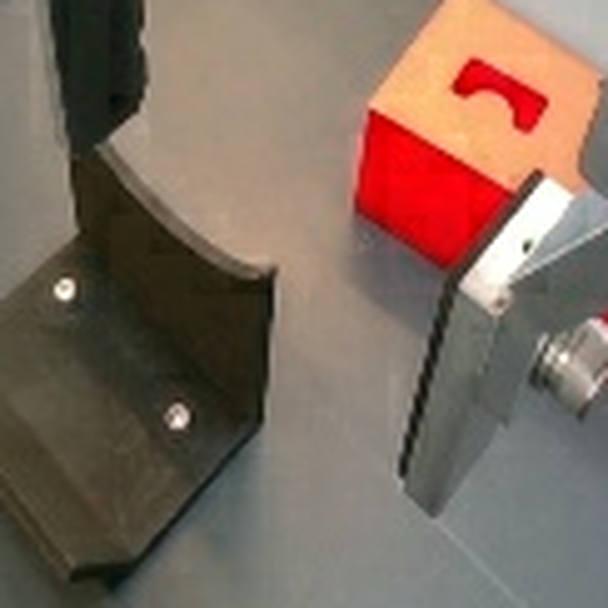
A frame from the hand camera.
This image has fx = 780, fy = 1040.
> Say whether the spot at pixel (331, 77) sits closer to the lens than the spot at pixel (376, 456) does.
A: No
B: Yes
A
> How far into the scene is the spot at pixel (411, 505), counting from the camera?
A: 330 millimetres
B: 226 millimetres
A
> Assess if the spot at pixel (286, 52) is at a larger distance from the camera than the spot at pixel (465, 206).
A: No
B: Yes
B
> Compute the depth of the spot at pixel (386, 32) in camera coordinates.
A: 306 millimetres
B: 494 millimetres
B
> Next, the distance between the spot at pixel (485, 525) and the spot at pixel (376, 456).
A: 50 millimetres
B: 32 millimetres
A
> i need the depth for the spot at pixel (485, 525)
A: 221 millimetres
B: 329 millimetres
B
